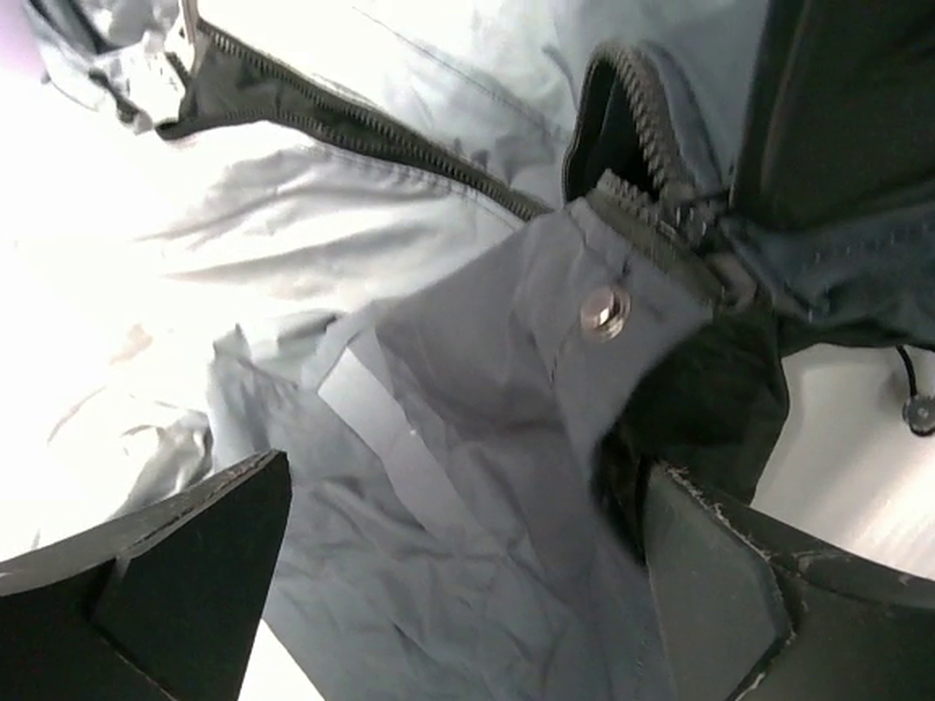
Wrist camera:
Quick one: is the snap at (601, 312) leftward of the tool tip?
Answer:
no
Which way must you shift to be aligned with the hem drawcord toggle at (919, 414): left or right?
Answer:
right
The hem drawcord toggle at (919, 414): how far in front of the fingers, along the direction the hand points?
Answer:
around 8.5 cm
